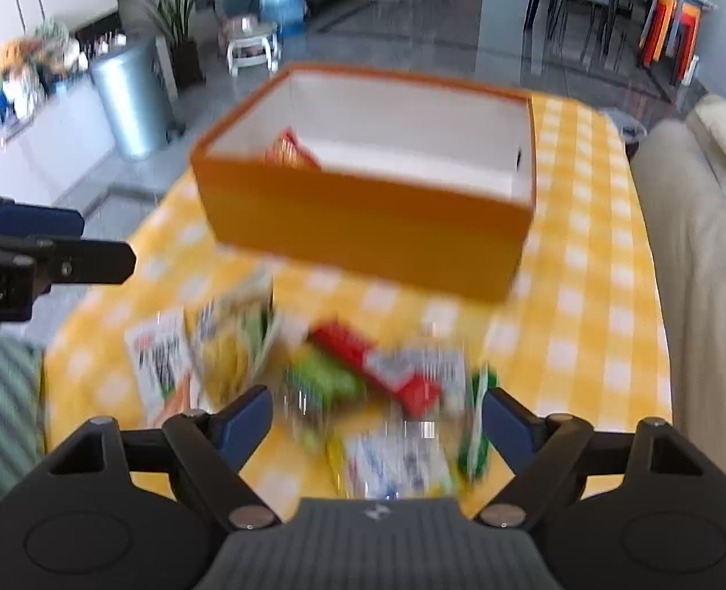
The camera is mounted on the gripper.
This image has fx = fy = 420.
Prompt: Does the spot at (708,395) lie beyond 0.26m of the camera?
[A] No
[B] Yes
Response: [B]

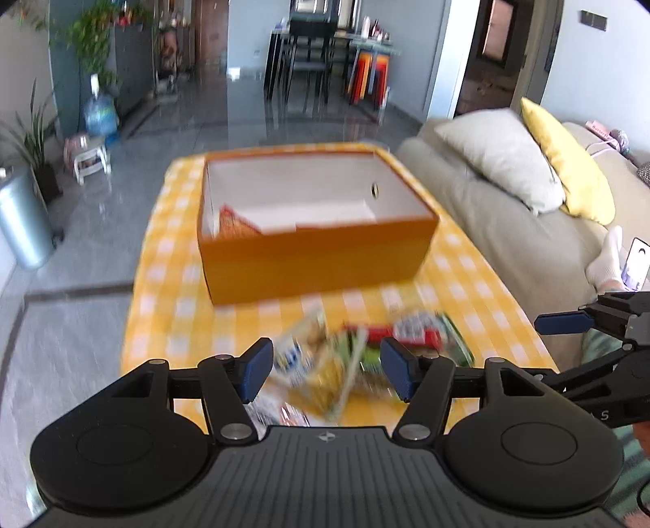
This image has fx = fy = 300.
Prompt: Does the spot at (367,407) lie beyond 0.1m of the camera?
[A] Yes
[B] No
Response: [A]

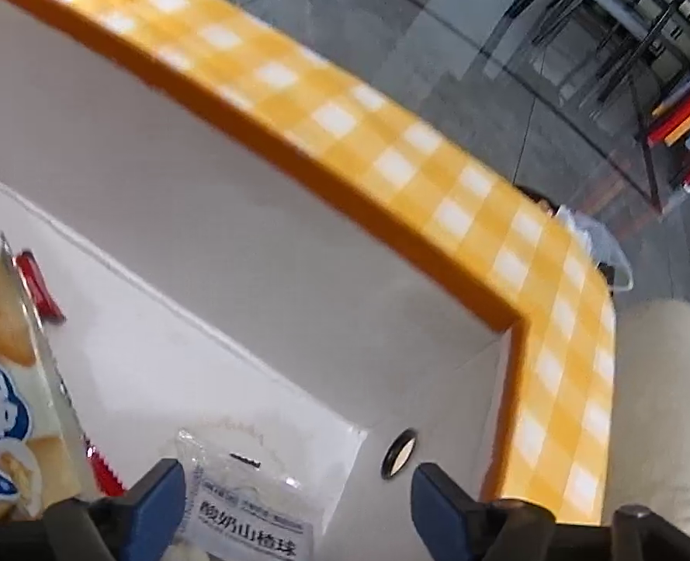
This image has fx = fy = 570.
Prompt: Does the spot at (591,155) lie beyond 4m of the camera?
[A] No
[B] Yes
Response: [A]

